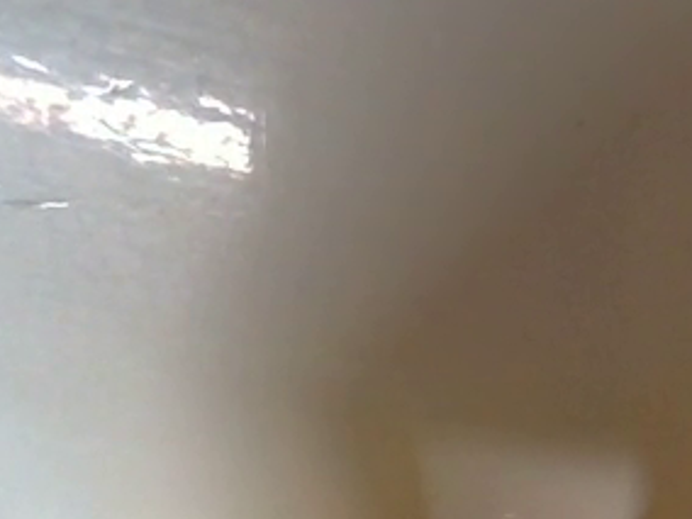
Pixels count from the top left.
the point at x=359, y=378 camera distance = 8 centimeters.
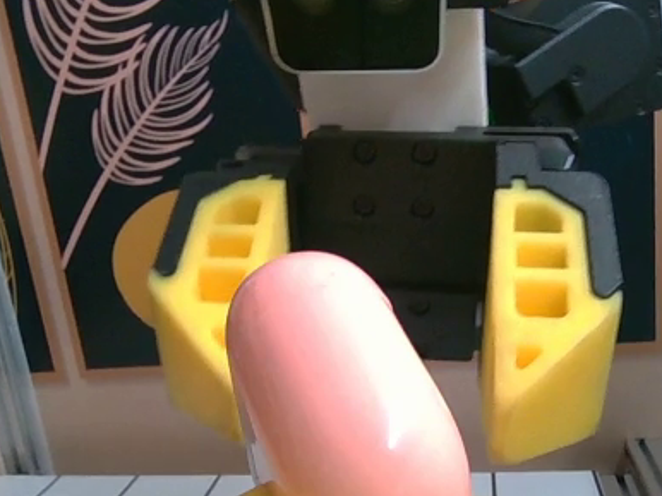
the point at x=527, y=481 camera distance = 66 centimeters.
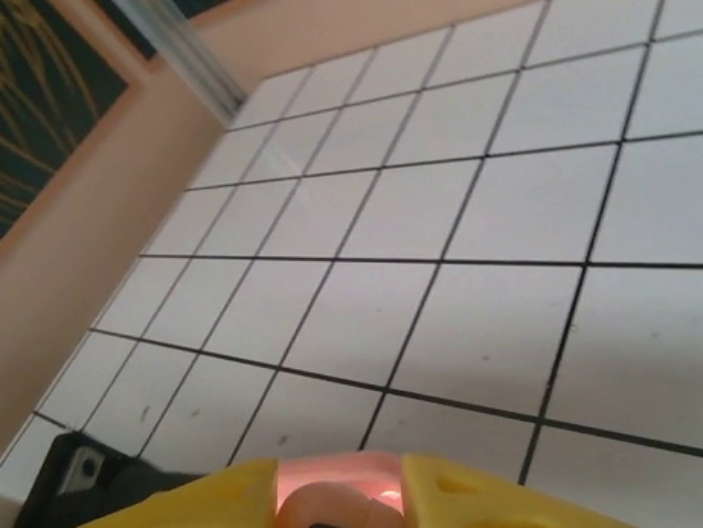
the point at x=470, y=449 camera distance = 32 centimeters.
